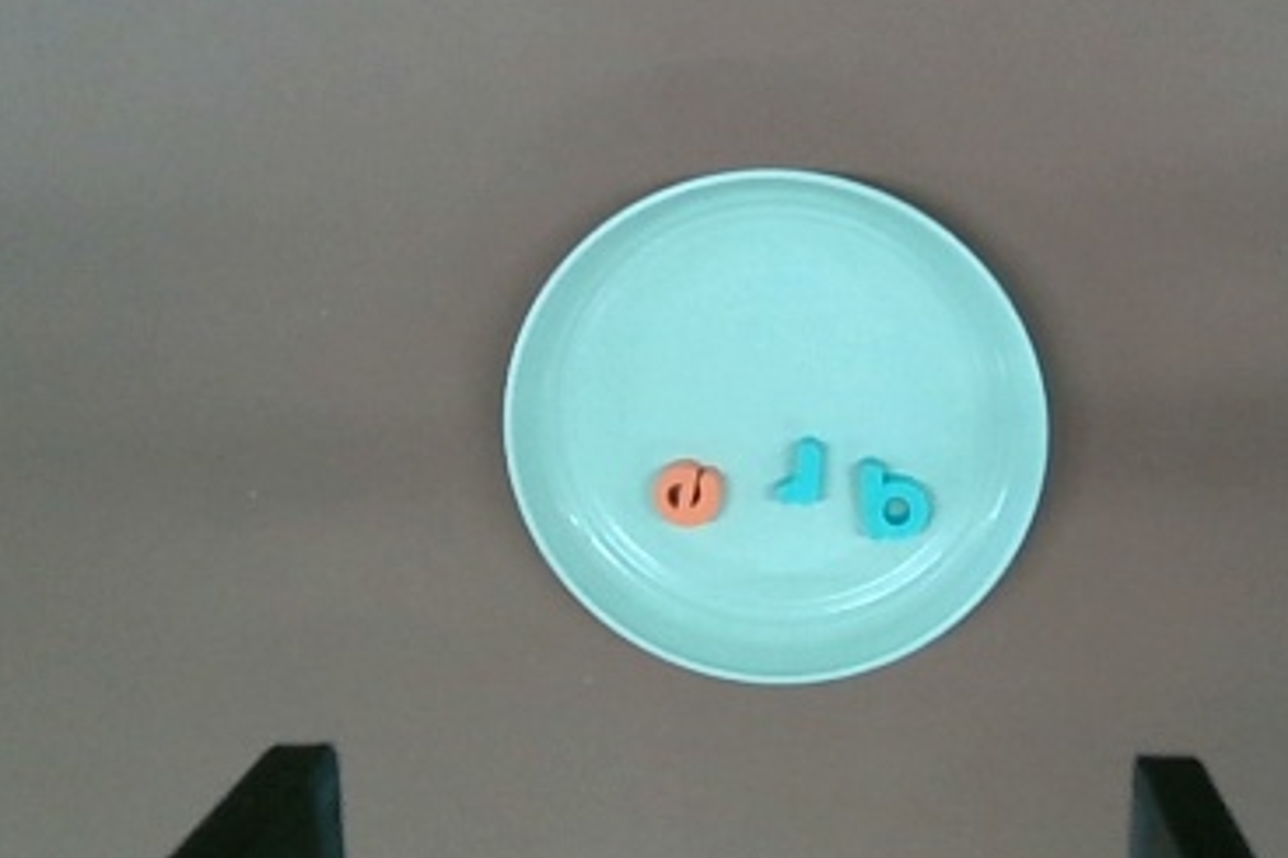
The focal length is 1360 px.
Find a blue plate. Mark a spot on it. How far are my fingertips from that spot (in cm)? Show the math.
Where the fingertips would meet: pixel (748, 786), depth ~ 16.4 cm
Blue plate: pixel (778, 393), depth ~ 51.3 cm
Forward = object depth - fingertip depth = 51.3 - 16.4 = 34.9 cm
Right of the fingertips ~ -1.2 cm
Down from the fingertips ~ -2.2 cm
Distance = sqrt(forward**2 + right**2 + down**2) = sqrt(34.9**2 + (-1.2)**2 + (-2.2)**2) = 35.0 cm
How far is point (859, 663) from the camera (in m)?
0.515
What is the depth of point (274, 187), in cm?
50.3
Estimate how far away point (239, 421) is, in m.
0.527
